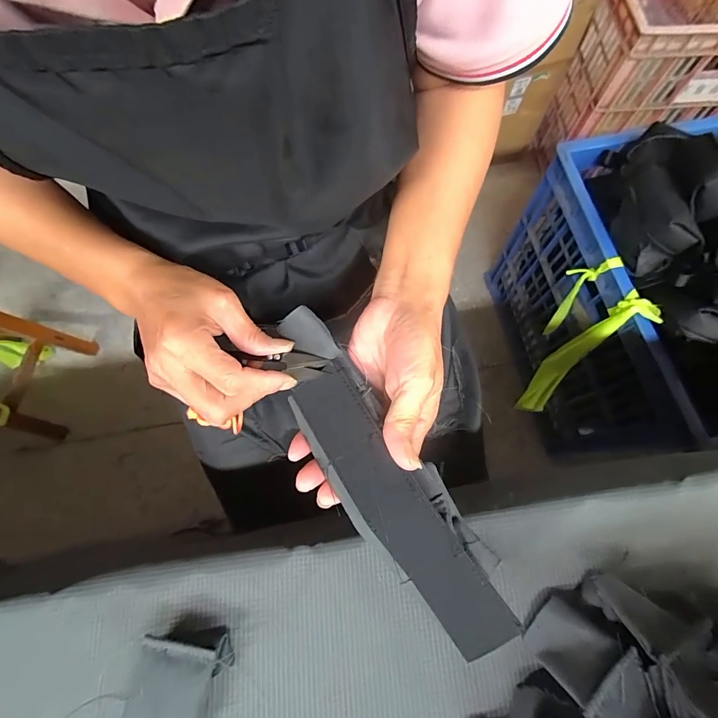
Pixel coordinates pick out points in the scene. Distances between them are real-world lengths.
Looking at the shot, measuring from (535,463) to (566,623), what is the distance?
2.922ft

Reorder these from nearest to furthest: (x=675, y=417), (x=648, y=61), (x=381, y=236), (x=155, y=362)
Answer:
(x=155, y=362)
(x=381, y=236)
(x=675, y=417)
(x=648, y=61)

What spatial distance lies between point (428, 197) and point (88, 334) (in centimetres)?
123.7

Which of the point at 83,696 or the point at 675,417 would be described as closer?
the point at 83,696

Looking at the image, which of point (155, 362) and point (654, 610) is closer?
point (155, 362)

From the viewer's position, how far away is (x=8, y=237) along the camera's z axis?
0.258 meters

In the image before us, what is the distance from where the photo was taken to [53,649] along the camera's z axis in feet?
0.810

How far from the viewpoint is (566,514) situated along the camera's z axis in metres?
0.270

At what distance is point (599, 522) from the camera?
10.61 inches

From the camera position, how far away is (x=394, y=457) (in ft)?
0.673

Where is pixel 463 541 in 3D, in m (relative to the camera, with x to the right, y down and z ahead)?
(0.057, 0.101, 0.200)

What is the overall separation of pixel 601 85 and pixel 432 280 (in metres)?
1.338

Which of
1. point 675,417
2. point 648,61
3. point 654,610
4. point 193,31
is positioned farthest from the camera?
point 648,61

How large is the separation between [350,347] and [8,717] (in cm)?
32.7

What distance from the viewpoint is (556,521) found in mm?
270

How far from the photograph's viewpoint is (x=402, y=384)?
21.4 centimetres

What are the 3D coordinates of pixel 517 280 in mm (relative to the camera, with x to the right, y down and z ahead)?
(469, -231, 1075)

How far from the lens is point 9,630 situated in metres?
0.247

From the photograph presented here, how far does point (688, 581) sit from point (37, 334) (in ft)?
4.121

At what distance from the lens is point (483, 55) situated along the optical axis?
221 mm

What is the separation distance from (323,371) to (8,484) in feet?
3.834

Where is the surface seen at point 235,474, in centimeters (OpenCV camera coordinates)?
(-14.3, 13.4, 42.2)

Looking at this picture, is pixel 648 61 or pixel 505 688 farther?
pixel 648 61
